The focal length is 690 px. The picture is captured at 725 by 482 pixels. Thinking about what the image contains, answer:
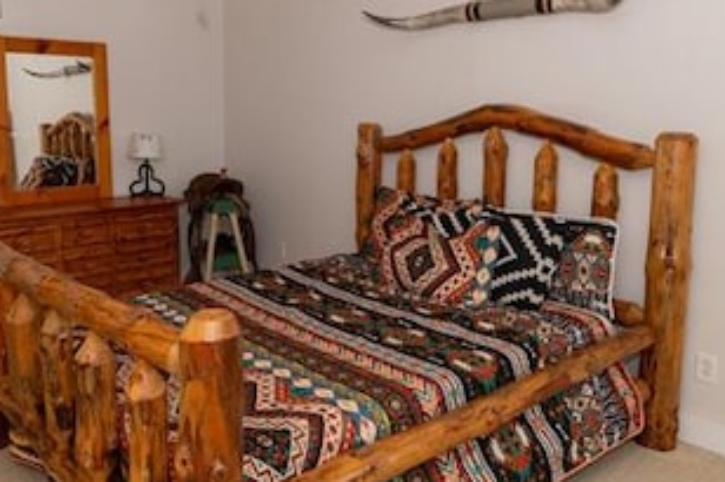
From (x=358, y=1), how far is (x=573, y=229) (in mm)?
1985

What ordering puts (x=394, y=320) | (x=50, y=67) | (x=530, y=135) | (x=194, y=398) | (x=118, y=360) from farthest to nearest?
(x=50, y=67)
(x=530, y=135)
(x=394, y=320)
(x=118, y=360)
(x=194, y=398)

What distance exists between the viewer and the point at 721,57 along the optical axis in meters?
2.83

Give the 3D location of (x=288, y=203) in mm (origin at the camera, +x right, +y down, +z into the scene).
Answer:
(-532, -271, 4804)

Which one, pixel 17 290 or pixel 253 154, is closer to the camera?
pixel 17 290

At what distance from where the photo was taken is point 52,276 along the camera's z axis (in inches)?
84.3

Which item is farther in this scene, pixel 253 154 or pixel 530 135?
pixel 253 154

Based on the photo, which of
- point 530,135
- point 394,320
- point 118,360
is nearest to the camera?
point 118,360

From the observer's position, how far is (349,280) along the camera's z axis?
3274 millimetres

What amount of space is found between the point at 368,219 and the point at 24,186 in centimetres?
226

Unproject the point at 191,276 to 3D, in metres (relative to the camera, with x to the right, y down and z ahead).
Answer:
(-1.27, 0.25, 5.03)

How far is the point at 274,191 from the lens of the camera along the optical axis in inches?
193

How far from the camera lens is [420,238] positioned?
324 cm

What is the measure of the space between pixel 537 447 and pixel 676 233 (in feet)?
3.47

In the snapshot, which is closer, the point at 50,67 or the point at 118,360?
the point at 118,360

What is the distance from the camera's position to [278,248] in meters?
4.94

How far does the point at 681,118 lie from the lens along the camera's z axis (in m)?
2.96

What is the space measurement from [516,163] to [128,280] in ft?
8.55

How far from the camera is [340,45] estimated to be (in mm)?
4255

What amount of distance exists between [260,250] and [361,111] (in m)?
1.43

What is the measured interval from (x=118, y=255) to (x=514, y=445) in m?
2.95

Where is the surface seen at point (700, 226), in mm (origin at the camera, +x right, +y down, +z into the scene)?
(1375, -68, 2984)

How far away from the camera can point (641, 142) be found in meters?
3.09
